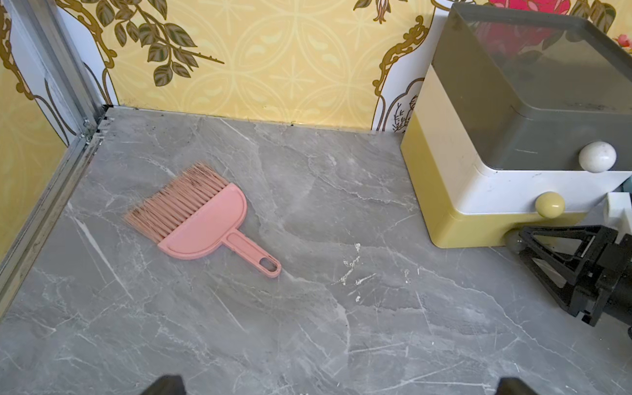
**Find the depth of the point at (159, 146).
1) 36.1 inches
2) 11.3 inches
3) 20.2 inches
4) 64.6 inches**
3)

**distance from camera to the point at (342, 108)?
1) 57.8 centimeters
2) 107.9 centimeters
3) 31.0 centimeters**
1)

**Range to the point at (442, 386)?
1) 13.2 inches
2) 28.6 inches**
1)

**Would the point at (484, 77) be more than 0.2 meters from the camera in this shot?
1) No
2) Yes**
2)

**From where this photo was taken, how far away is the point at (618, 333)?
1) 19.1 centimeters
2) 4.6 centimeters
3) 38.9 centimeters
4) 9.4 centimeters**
3)

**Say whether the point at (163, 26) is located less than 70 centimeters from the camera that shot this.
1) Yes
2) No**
1)

